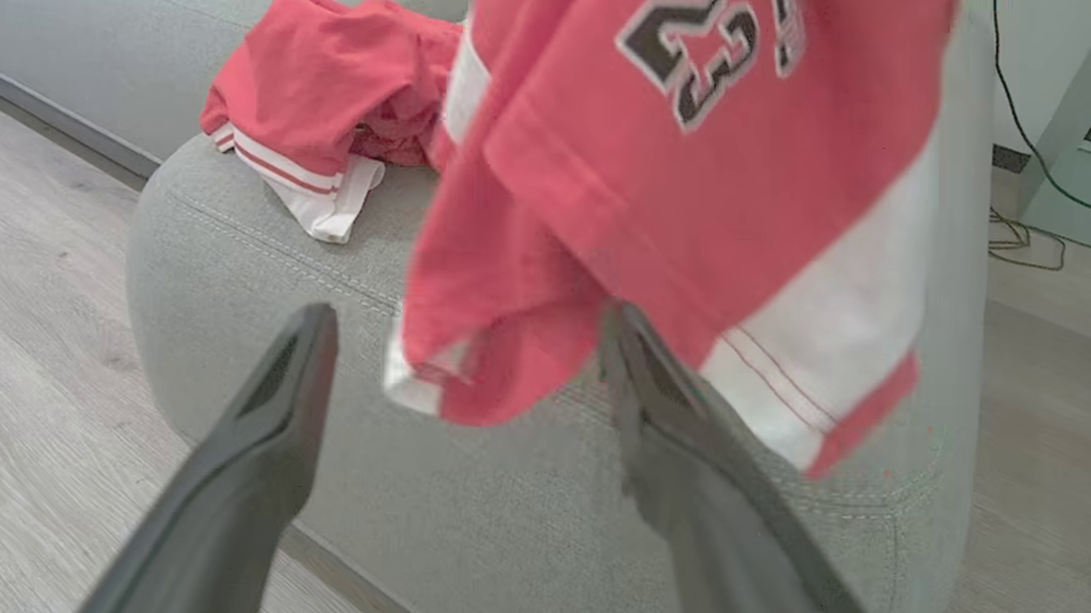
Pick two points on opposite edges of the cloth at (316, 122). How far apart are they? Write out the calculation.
True size ~ 13.2 cm
Edges: (271, 185), (402, 8)
Size in the image = sqrt((402 - 271)**2 + (185 - 8)**2) = 220 px
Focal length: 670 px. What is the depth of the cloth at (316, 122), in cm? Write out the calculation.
Depth = focal length * true size / size in the image = 670 * 13.2 / 220 = 40.2 cm
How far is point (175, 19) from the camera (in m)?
0.808
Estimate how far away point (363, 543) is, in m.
0.450
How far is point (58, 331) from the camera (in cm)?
80.9
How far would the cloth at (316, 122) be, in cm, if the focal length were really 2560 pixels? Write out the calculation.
Depth = focal length * true size / size in the image = 2560 * 13.2 / 220 = 153.6 cm
